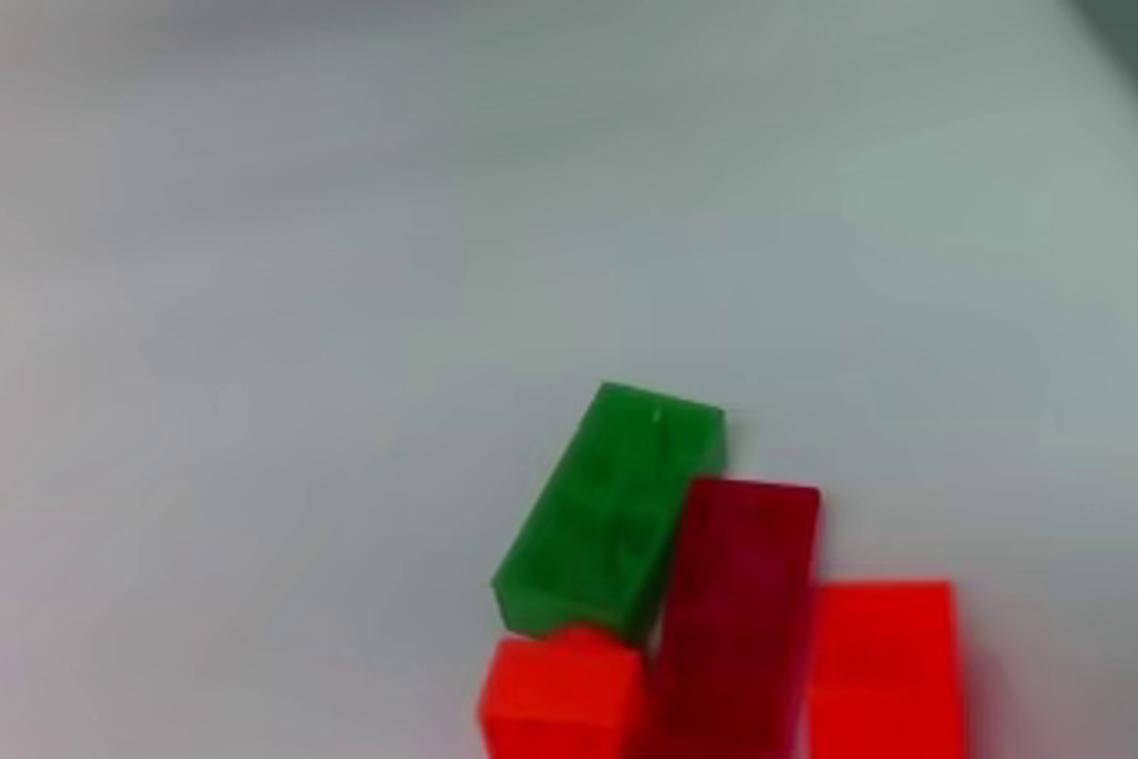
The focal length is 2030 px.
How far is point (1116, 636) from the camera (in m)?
0.237
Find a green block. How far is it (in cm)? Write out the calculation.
Location: (592, 545)
Edges: (544, 486), (668, 545)
Size in pixels = sqrt((668 - 544)**2 + (545 - 486)**2) = 137 px
Actual size ~ 1.7 cm
Distance from the camera = focal length * actual size / size in pixels = 2030 * 1.7 / 137 = 25.2 cm
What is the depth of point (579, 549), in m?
0.233
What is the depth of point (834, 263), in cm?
28.3
